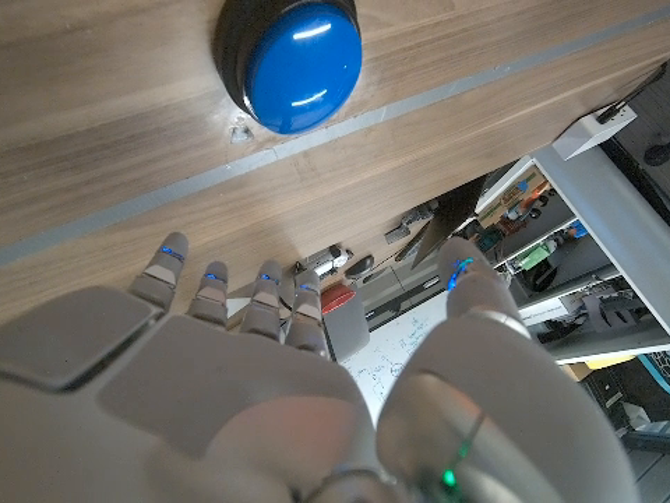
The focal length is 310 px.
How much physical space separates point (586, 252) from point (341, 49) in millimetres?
2083

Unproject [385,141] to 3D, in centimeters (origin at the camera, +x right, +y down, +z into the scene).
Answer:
(5.4, -10.8, 33.6)

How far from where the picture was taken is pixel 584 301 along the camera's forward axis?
179.8cm

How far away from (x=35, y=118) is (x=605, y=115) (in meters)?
0.834

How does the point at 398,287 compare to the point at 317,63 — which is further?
the point at 398,287

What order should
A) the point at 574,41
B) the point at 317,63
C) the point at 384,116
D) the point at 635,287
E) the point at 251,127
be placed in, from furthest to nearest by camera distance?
the point at 635,287 > the point at 574,41 > the point at 384,116 > the point at 251,127 > the point at 317,63

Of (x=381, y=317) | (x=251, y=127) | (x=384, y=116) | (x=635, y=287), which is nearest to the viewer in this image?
(x=251, y=127)

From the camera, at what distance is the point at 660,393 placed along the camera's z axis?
67.75 inches

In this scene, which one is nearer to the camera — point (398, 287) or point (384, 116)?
point (384, 116)

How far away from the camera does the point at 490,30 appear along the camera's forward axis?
274mm

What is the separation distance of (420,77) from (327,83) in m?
0.135

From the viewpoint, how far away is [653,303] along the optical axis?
1.393 metres

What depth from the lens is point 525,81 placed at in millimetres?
387

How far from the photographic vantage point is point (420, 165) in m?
0.436

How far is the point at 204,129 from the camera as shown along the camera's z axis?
204 millimetres

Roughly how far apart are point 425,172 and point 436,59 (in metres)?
0.207

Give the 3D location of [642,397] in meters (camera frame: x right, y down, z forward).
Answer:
(1.741, 0.767, 1.817)

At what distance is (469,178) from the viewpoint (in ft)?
1.979

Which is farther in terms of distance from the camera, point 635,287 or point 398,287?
point 398,287

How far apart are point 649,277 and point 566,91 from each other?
145.6 centimetres

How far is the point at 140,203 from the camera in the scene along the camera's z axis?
22.7 centimetres

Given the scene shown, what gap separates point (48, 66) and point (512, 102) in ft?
1.548

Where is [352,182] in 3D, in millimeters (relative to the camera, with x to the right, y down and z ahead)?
(20, -77, 376)
